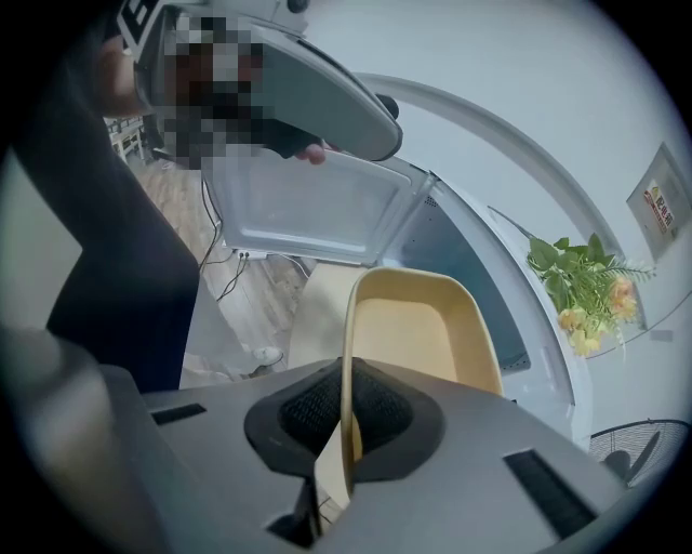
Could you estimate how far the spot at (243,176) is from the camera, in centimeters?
Estimated at 20.6 cm.

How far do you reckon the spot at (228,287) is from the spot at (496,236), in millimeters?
Somewhere around 1261 mm.

